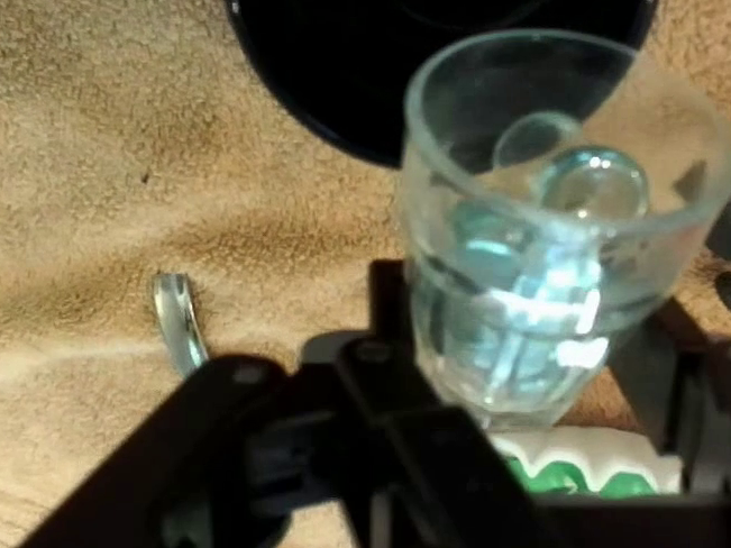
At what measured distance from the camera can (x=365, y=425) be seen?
0.360ft

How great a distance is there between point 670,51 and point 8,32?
0.214 m

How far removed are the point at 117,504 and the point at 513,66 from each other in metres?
0.102

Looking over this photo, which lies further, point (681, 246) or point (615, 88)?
point (615, 88)

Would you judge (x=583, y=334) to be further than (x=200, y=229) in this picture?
No

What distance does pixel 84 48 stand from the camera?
27.5 centimetres

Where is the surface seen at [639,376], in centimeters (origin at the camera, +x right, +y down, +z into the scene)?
(5.0, 1.8, 15.1)

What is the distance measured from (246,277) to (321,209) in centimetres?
4.0

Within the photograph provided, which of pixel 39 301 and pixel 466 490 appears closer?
pixel 466 490

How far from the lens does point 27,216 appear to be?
0.317 metres

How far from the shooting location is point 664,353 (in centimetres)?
14.0

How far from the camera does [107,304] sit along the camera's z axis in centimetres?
32.5

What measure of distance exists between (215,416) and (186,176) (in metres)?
0.190

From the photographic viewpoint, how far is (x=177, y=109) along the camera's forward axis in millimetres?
278

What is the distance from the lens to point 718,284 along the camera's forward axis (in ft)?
0.849

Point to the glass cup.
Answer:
(460,313)

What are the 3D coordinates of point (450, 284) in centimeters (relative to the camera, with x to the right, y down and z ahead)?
(1.4, 0.2, 13.6)

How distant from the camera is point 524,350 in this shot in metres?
0.139
